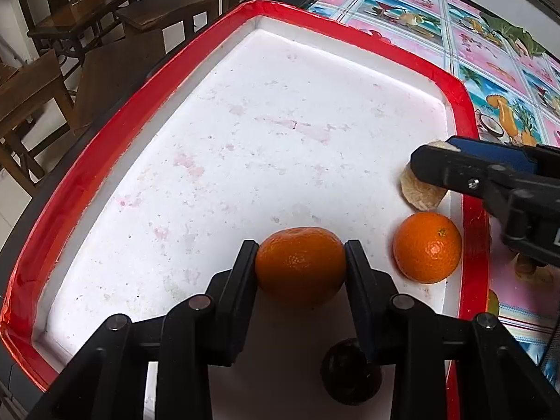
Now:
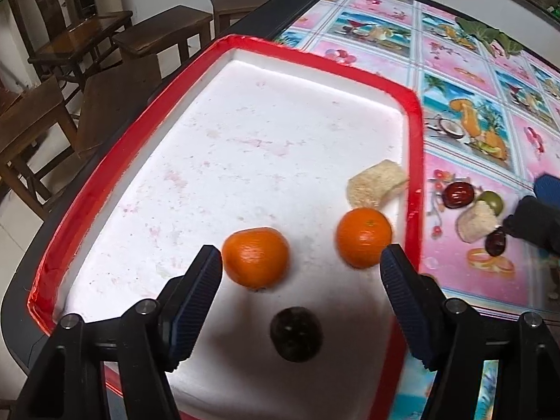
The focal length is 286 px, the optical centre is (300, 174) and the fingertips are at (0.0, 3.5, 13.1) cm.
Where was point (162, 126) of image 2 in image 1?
[173, 98]
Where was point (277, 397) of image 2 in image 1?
out of view
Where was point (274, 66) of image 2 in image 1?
[306, 39]
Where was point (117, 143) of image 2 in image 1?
[115, 116]
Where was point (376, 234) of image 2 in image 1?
[448, 245]
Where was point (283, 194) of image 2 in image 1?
[327, 189]
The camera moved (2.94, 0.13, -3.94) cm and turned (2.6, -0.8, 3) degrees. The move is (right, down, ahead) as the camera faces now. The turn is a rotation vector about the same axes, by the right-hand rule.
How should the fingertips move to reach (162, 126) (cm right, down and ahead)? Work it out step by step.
In image 1: (173, 98)
Lens distortion: too large to triangulate
Depth by eye ~ 20.9 cm
Right of the camera ~ -11.0 cm
Down from the camera ~ -3.9 cm
Offset = (right, down, depth) - fingertips = (-11.0, -3.9, 20.9) - (0.0, 3.5, 13.1) = (-11.0, -7.4, 7.8) cm
Between the fingers? no
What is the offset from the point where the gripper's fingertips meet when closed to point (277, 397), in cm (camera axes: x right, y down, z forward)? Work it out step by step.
In image 1: out of view, so can't triangulate
Depth by eye ~ 12.0 cm
Right of the camera ~ -1.2 cm
Down from the camera ~ 12.0 cm
Offset = (right, down, depth) - fingertips = (-1.2, 12.0, 12.0) - (0.0, 3.5, 13.1) = (-1.2, 8.5, -1.1) cm
Between the fingers? no
